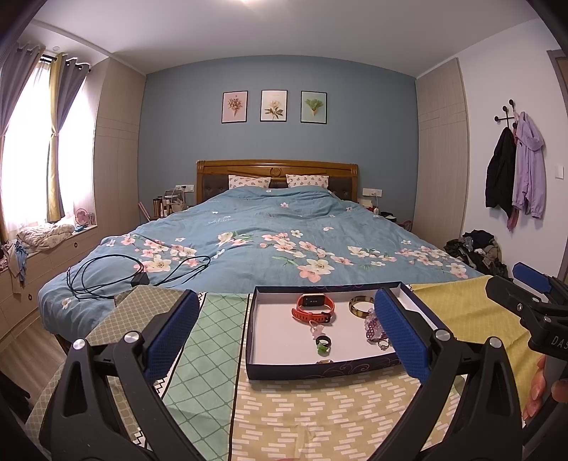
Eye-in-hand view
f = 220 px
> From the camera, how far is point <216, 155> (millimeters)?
About 2302 millimeters from the camera.
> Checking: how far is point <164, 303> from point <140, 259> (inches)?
About 19.4 inches.
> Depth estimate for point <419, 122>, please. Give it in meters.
It's roughly 2.175 meters from the lens.
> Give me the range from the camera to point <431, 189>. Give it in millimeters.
Point <431, 189> sits about 2096 millimeters away.
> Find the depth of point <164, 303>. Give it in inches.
About 13.6 inches.
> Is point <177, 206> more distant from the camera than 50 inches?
Yep.
